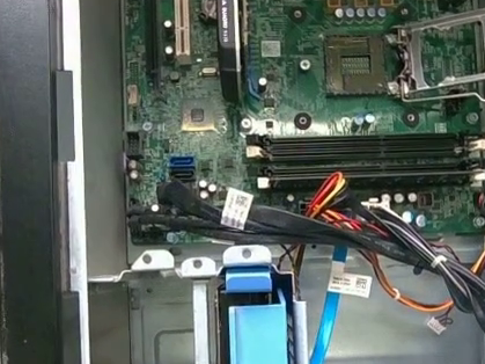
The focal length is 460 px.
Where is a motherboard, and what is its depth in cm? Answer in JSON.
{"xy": [273, 79], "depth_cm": 31.6}
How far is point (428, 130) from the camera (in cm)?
31.8
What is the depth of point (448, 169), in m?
0.308
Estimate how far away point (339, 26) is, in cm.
31.8
